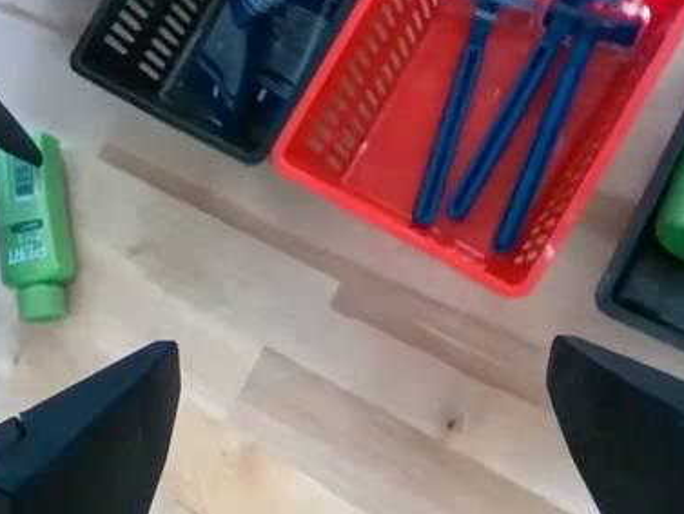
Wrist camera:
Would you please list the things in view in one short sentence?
There are gripper fingers, a red basket with blue razors, a black basket with dark blue items, a green bottle, and a dark tray holding a green item on a wooden surface.

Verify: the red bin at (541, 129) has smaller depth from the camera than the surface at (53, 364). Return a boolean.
True

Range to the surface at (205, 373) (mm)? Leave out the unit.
291

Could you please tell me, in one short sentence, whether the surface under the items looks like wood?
Yes, the surface looks like light-coloured wood.

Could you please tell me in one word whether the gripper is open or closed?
Open

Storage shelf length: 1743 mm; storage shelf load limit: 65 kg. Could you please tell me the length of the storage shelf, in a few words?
1743 mm

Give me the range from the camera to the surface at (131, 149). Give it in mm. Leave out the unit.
318

